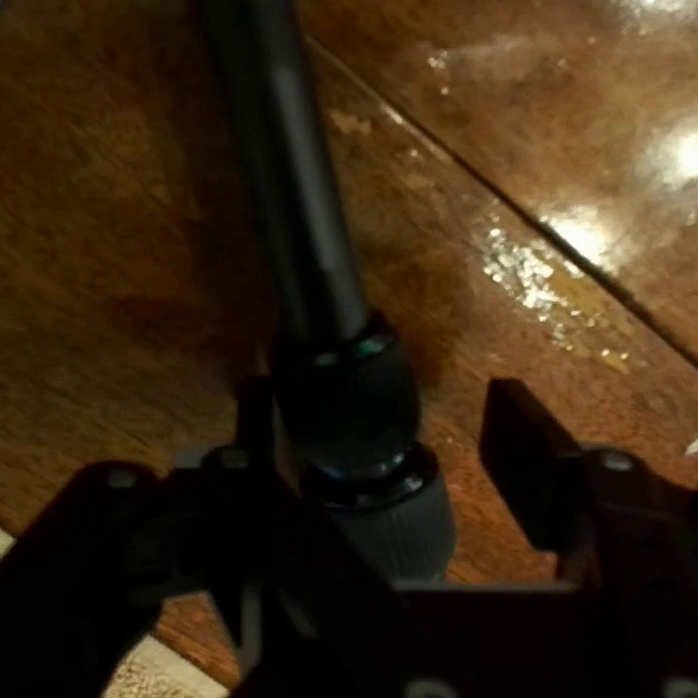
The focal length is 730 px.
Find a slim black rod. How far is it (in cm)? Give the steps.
Position in the image: (236, 44)
Endpoints: (247, 167), (326, 147)
Apparent size = √((326 − 247)² + (167 − 147)²) = 81 px
Real size ≈ 1.6 cm
Distance from the camera = focal length × real size ÷ apparent size = 730 × 1.6 ÷ 81 = 14.4 cm
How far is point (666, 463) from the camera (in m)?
0.197
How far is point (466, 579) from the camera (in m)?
0.204
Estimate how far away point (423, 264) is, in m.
0.171
